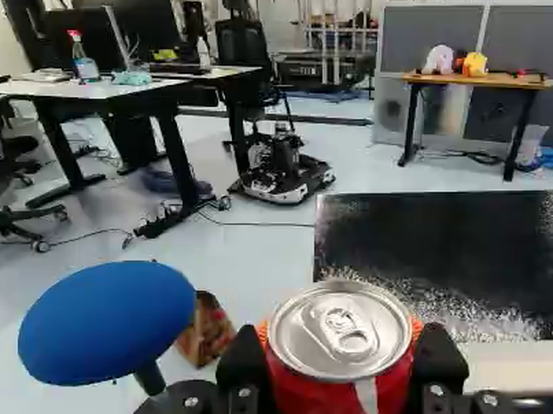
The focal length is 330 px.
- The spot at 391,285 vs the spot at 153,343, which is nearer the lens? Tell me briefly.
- Closer: the spot at 391,285
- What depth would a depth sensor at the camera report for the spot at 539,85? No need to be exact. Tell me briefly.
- Around 7 ft.
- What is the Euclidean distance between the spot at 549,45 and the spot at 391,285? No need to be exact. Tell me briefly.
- Somewhere around 10 ft.
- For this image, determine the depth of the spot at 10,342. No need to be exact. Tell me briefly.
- It's roughly 5 ft from the lens.
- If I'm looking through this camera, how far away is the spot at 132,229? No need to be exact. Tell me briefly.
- It's roughly 7 ft from the lens.
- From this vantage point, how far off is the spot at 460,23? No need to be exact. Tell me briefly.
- Depth: 9 ft.
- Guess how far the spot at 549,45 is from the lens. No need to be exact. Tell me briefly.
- Estimated at 8 ft.
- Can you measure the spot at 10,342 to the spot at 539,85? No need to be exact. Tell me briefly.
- approx 11 ft
